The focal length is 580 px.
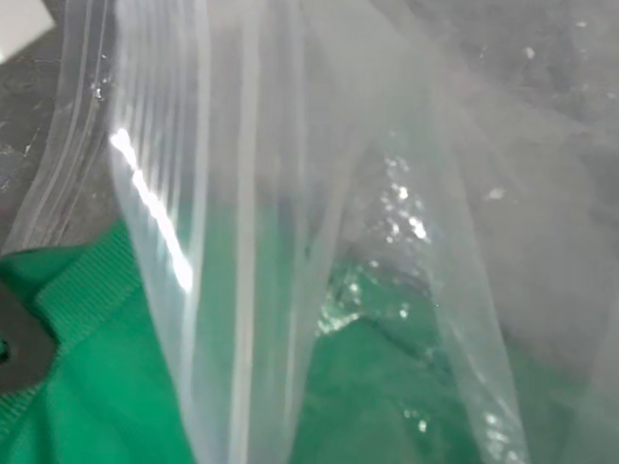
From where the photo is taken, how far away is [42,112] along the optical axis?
0.29 metres

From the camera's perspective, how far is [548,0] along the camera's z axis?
0.884ft

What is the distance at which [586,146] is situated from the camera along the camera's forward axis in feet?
0.79

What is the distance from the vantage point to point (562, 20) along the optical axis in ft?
0.87

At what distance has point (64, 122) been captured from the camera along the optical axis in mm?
285

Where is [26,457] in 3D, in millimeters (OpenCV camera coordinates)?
(-89, 64, 181)

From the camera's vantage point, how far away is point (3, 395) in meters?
0.18

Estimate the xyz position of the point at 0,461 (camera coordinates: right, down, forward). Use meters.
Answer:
(-0.096, 0.065, 0.179)

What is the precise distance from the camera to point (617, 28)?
25.8cm

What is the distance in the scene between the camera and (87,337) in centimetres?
19.1

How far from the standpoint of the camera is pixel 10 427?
0.18m
